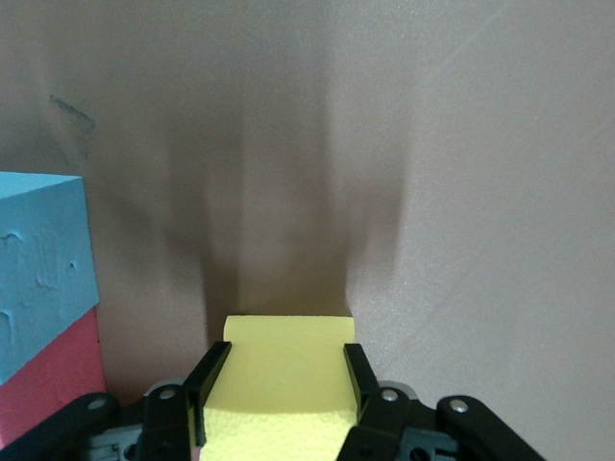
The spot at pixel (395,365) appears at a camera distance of 7.3 inches.
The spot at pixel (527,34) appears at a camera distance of 5.5 inches.
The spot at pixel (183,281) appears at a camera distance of 6.8 inches.
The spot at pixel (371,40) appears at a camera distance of 5.5 inches.
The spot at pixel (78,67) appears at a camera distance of 5.8 inches.
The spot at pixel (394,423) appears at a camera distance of 3.9 inches.
